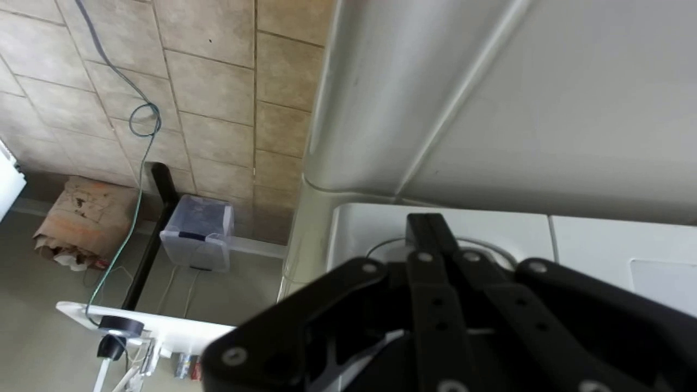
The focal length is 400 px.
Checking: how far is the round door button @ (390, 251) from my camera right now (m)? About 0.176 meters from the camera.
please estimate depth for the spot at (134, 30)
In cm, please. About 129.8 centimeters from the camera.
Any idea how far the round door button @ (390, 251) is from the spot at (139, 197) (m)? roughly 2.346 meters
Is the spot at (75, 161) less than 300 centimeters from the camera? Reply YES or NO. YES
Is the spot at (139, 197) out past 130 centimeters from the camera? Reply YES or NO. YES
